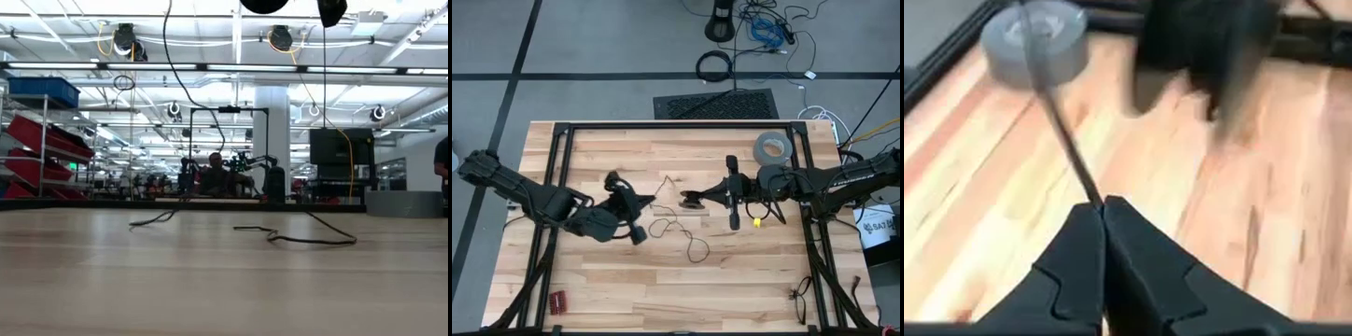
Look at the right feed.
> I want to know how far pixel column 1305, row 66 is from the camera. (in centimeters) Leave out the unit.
61.7
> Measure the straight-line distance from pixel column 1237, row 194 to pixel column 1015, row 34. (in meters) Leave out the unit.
0.334
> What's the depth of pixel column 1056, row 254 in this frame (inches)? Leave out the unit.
3.1
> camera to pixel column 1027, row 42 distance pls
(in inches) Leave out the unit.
23.7
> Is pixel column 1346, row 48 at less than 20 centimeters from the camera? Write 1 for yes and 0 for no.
0
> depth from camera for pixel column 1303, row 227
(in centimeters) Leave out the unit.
46.8
